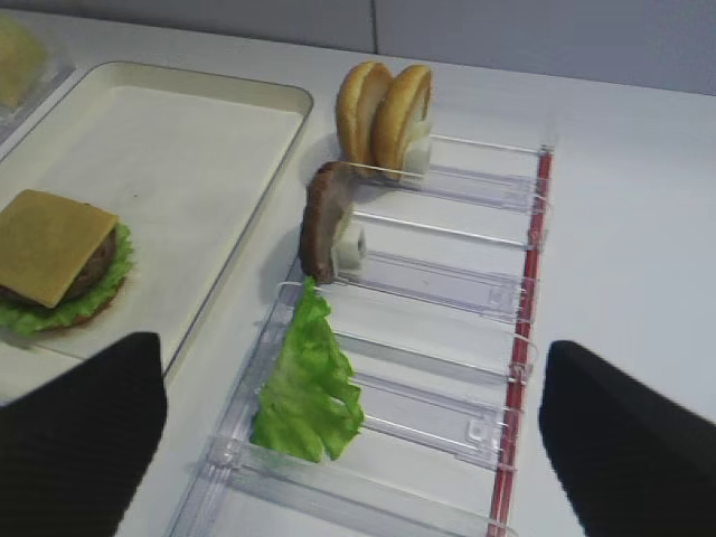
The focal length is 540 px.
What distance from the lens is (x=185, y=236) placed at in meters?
0.464

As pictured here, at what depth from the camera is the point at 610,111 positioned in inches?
21.41

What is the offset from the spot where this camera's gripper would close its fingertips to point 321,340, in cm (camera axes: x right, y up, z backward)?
(-2.1, -2.4, -17.7)

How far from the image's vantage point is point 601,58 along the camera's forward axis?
55.8 centimetres

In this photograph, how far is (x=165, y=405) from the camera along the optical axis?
12.3 cm

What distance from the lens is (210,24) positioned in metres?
0.668

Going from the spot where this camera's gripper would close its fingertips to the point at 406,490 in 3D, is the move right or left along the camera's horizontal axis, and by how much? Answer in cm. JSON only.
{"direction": "right", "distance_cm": 2.8}

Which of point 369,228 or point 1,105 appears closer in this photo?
point 369,228

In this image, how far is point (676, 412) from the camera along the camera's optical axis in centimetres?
8.8

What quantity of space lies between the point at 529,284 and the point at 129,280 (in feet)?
1.036

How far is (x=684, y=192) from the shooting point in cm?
47.2

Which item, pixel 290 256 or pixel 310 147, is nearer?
pixel 290 256

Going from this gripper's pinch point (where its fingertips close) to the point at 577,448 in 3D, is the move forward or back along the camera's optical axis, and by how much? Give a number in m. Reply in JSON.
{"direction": "back", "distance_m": 0.018}

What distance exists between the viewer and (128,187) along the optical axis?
1.655 ft

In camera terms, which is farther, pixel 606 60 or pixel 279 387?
pixel 606 60

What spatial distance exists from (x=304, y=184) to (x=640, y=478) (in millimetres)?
440

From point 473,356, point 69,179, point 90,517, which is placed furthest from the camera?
point 69,179

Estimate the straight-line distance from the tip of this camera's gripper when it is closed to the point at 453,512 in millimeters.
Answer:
249

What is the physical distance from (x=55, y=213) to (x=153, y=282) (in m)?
0.088

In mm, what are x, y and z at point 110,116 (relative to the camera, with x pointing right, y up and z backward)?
(-260, 140, -571)

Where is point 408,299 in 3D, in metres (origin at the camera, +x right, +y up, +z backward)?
(0.037, -0.037, -0.419)

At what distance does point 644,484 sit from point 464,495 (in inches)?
10.78

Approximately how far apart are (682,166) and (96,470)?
1.743ft

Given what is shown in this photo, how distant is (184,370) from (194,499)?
0.293 ft

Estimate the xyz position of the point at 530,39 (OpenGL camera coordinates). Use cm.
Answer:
(17.4, 21.8, -56.4)

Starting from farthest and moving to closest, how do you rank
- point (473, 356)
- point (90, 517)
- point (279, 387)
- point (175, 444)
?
point (473, 356) > point (175, 444) > point (279, 387) > point (90, 517)

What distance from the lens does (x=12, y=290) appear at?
15.11 inches
